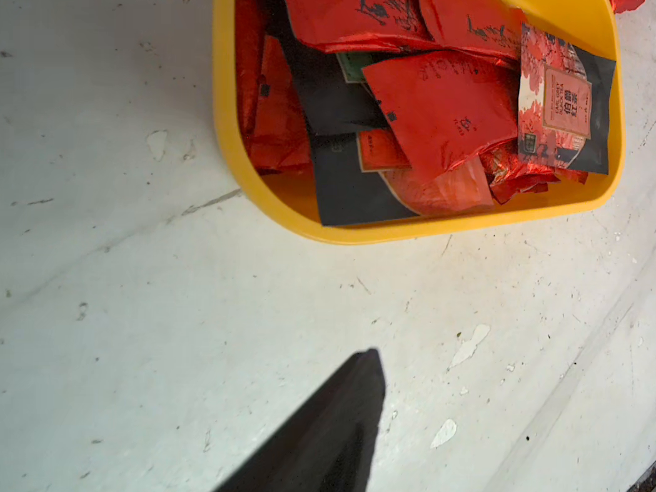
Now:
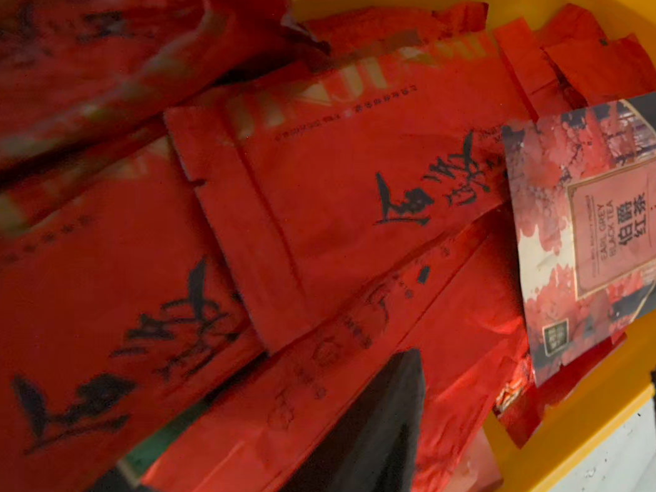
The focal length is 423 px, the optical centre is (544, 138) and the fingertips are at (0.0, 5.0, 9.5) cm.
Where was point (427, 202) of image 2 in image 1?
[485, 36]
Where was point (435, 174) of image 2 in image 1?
[489, 29]
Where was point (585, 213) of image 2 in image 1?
[550, 82]
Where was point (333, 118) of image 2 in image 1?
out of view
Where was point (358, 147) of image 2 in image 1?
[461, 2]
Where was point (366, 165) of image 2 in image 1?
[463, 9]
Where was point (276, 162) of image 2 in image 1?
out of view
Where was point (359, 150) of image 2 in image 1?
[461, 3]
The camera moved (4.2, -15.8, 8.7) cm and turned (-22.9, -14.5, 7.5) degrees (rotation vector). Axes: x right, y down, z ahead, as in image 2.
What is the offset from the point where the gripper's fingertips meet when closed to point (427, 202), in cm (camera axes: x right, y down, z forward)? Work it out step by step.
In image 1: (485, 36)
Lens distortion: small
With the camera's turn undone = (485, 36) rotated by (22.9, 14.5, -7.5) degrees = (565, -169)
Parallax in y = -169 - 202 = -371 px
Pixels from centre = -169 - 138 = -307 px
Depth = (focal length * move down - pixels from centre * move ahead) / parallax = (423 * (-15.8) - (-307) * 8.7) / (-371) = (-6683.4 - (-2670.9)) / (-371) = -4012.5 / (-371) = 10.8 cm
Right of the camera = (x - centre x) * depth / focal length = (427 - 544) * 10.8 / 423 = -3.0 cm
Down from the camera = (y - centre y) * depth / focal length = (202 - 138) * 10.8 / 423 = 1.6 cm
Offset = (right, down, depth) - fingertips = (-3.0, 1.6, 10.8) - (0.0, 5.0, 9.5) = (-3.0, -3.4, 1.3) cm
Between the fingers? no
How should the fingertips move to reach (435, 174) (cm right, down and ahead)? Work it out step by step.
In image 1: (489, 29)
Lens distortion: small
With the camera's turn undone = (489, 29) rotated by (22.9, 14.5, -7.5) degrees = (568, -181)
Parallax in y = -181 - 174 = -355 px
Pixels from centre = -181 - 138 = -319 px
Depth = (focal length * move down - pixels from centre * move ahead) / parallax = (423 * (-15.8) - (-319) * 8.7) / (-355) = (-6683.4 - (-2775.3)) / (-355) = -3908.1 / (-355) = 11.0 cm
Right of the camera = (x - centre x) * depth / focal length = (435 - 544) * 11.0 / 423 = -2.8 cm
Down from the camera = (y - centre y) * depth / focal length = (174 - 138) * 11.0 / 423 = 0.9 cm
Offset = (right, down, depth) - fingertips = (-2.8, 0.9, 11.0) - (0.0, 5.0, 9.5) = (-2.8, -4.1, 1.5) cm
Between the fingers? no
